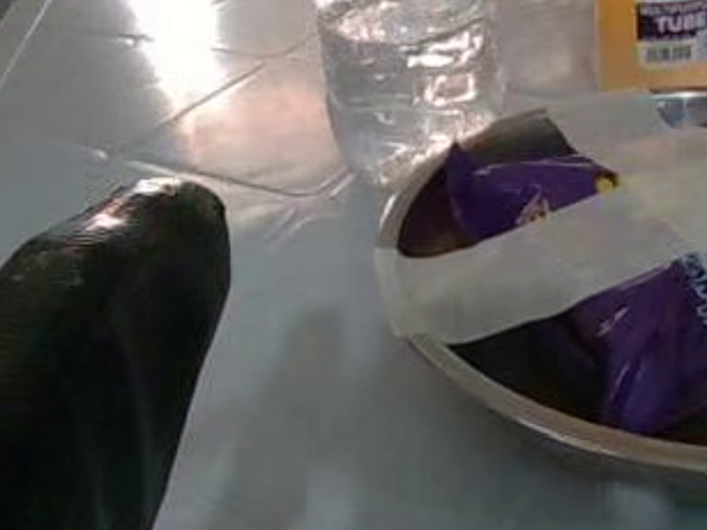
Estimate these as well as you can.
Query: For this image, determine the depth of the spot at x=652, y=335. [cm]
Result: 18.5
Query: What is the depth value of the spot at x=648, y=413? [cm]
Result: 18.3
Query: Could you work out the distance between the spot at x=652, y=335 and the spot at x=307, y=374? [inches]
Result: 3.7
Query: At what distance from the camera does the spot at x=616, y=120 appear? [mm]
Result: 262
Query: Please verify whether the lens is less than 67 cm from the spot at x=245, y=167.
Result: Yep
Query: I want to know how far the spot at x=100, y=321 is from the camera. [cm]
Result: 7.3
